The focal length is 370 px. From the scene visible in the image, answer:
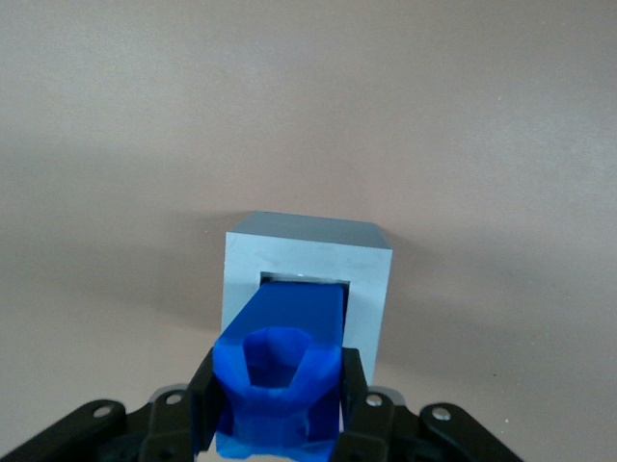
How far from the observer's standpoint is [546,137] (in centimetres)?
26.1

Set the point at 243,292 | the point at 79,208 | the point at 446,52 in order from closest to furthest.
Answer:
the point at 243,292, the point at 446,52, the point at 79,208

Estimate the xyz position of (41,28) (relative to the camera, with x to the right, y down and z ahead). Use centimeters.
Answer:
(-18.7, -14.0, 25.4)

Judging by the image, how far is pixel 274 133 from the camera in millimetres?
264

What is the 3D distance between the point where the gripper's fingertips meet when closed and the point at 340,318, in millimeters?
27

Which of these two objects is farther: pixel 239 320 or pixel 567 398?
pixel 567 398

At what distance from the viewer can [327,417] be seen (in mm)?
125

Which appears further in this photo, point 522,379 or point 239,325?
point 522,379

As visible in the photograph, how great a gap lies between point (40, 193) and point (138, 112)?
3.89 inches

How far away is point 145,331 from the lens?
296 millimetres

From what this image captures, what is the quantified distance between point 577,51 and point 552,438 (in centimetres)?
30.1

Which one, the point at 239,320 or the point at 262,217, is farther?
the point at 262,217

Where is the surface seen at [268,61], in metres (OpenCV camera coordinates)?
(-0.031, -0.118, 0.255)

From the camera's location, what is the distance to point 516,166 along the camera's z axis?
10.45 inches

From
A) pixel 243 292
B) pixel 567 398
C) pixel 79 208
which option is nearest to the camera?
pixel 243 292

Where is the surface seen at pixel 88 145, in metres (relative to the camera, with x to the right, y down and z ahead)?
(-0.164, -0.063, 0.268)

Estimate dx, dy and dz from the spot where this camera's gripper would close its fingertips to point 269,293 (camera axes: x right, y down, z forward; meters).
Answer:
(-0.012, -0.023, 0.027)

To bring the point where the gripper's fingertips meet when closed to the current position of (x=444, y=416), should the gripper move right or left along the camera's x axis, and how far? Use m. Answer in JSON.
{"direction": "right", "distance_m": 0.045}

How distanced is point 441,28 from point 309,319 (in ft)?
0.71

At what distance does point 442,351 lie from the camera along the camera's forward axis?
0.29 m

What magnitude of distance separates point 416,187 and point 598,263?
15.1 cm

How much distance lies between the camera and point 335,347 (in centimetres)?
12.8

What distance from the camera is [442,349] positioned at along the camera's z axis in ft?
0.96

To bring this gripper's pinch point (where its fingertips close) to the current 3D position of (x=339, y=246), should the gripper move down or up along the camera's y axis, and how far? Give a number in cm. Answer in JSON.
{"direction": "up", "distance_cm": 4.5}

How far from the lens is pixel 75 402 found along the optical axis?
310 millimetres

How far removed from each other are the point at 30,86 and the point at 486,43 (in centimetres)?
32.0

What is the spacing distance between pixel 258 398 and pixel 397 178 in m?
0.19
